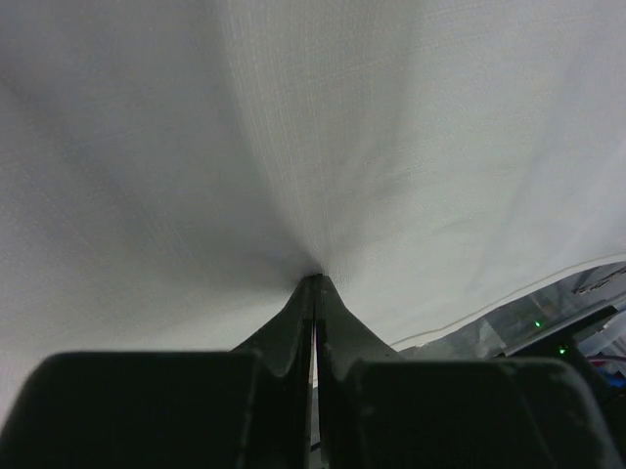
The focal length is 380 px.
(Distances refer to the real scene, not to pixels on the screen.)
Point column 363, row 110 lies at a distance from point column 468, row 220 of about 87 millimetres.
Out of point column 589, row 371 and point column 418, row 133, the one further from the camera is point column 589, row 371.
The estimated depth of point column 273, row 214 from the camera is 120 millimetres.
Of point column 527, row 192 and point column 363, row 110, the one nearer the lens is point column 363, row 110.
The straight-line distance between point column 527, row 192 and point column 367, row 51 is 117 millimetres.
The distance from the camera to point column 468, row 220 is 169 millimetres.
